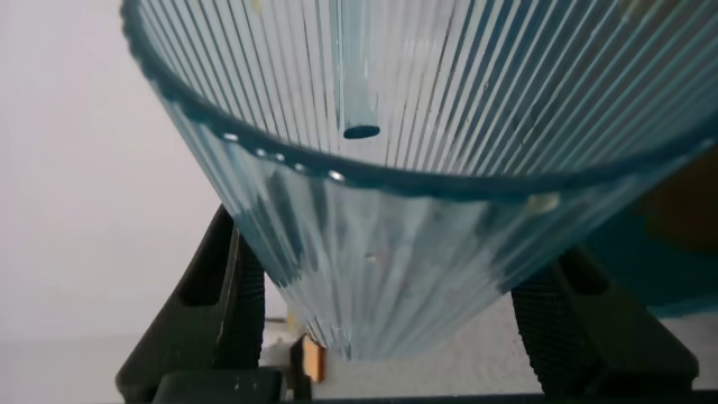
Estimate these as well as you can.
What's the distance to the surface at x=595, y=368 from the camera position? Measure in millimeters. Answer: approximately 68 millimeters
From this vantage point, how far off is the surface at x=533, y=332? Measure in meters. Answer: approximately 0.091 meters
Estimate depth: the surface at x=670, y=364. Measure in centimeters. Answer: approximately 6.4 centimeters
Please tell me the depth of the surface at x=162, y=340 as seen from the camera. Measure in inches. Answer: approximately 2.7 inches
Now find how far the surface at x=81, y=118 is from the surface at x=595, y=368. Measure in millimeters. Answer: approximately 607 millimeters
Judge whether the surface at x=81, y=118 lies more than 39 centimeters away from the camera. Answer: yes
